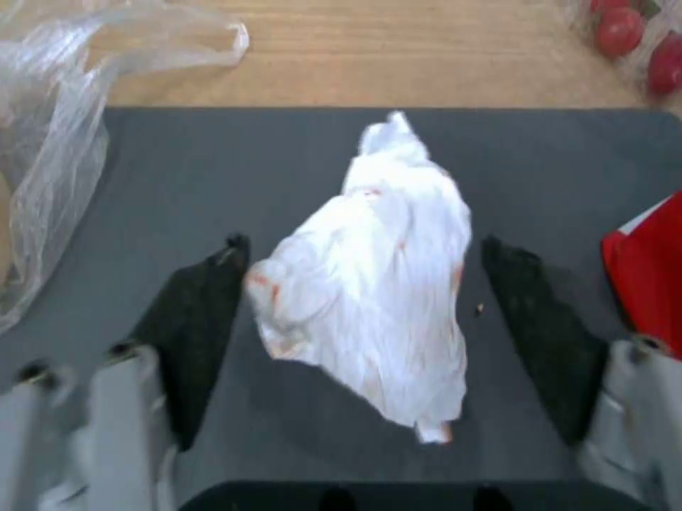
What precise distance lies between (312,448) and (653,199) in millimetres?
187

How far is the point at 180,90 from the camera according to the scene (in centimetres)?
17.4

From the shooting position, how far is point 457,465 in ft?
0.383

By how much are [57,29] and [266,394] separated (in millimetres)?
187

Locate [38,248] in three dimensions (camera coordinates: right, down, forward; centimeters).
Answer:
(-11.5, -0.2, 13.0)

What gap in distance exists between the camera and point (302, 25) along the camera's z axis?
0.676ft

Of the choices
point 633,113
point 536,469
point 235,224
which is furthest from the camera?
point 633,113

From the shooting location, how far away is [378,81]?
0.628 feet

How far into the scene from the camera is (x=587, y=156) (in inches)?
7.07

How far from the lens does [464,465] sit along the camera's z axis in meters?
0.117

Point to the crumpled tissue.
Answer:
(370,277)

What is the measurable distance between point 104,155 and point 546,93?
9.15 inches

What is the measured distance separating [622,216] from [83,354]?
231 mm

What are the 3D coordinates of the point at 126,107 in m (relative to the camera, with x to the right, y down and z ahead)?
(-0.102, -0.053, 0.163)

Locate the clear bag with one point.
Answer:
[50,134]

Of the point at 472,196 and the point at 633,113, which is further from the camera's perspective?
the point at 633,113

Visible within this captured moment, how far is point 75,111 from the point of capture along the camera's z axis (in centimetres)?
15.9

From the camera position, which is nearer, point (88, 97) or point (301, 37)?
point (88, 97)

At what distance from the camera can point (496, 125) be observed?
183 mm
